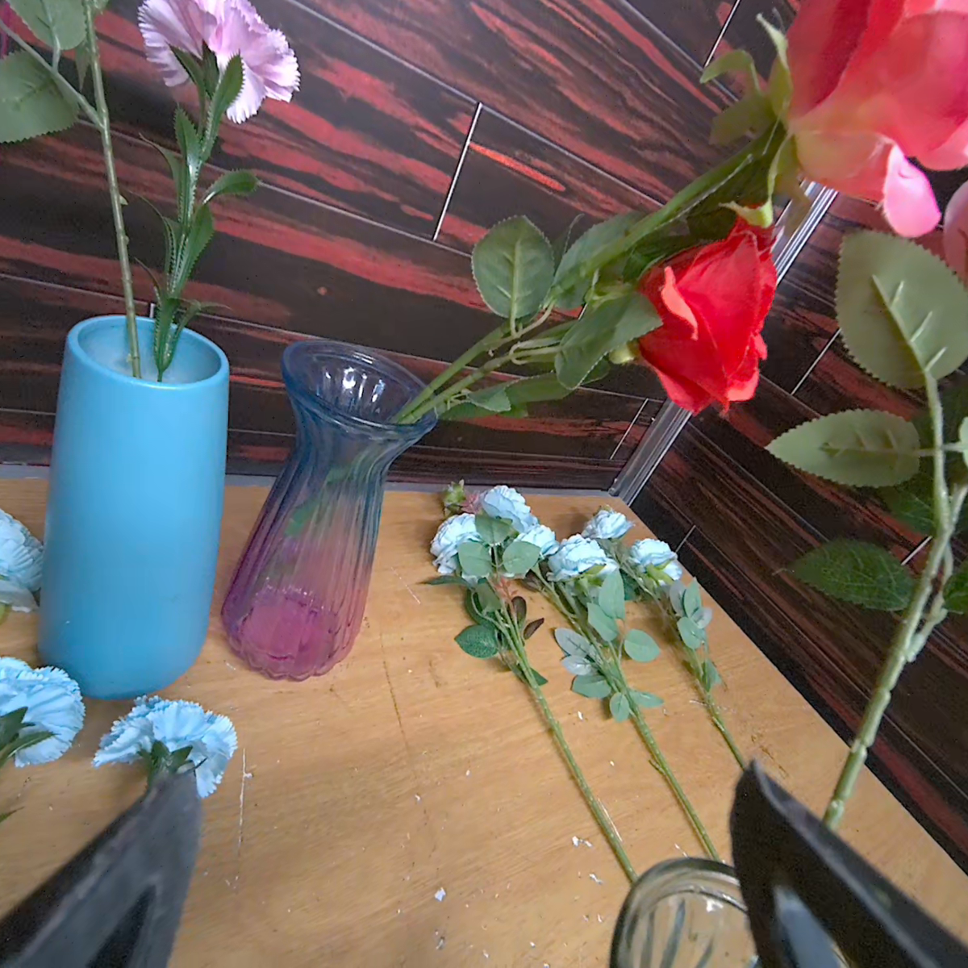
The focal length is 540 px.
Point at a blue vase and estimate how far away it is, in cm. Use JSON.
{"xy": [135, 502], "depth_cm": 27.6}
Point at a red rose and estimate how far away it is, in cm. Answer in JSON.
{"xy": [710, 290], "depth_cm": 19.9}
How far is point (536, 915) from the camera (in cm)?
34.9
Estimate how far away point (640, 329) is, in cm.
20.2
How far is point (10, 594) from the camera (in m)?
0.35
